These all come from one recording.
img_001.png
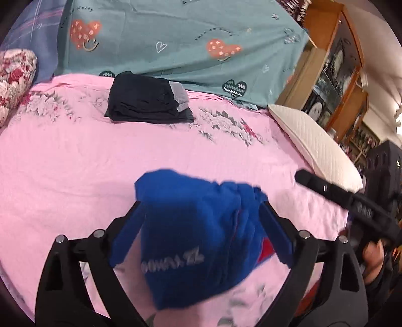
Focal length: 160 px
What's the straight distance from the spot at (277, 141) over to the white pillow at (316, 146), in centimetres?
21.2cm
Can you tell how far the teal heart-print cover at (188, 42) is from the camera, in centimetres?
49.5cm
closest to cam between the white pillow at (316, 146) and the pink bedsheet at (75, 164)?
the pink bedsheet
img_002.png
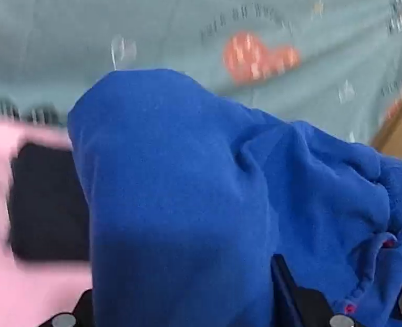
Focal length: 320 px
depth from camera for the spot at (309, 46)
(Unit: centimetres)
62.8cm
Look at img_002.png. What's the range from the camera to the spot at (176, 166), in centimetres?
9.1cm
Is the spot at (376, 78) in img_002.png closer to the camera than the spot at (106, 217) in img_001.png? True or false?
false
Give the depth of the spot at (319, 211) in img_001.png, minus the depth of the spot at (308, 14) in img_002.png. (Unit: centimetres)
-22.1cm
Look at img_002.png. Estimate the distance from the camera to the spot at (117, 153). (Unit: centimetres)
9.1cm
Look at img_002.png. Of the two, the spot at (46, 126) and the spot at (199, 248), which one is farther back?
the spot at (46, 126)
